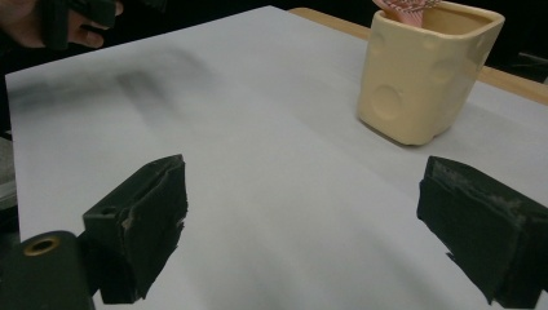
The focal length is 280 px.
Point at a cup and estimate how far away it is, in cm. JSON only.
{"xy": [425, 61], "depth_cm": 21.4}
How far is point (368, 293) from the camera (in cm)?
17.7
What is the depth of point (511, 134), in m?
0.283
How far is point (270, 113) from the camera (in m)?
0.327
